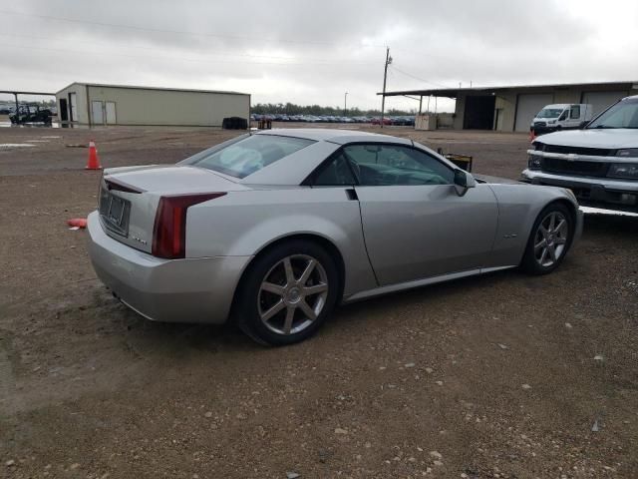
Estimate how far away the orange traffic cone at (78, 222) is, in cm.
685.2
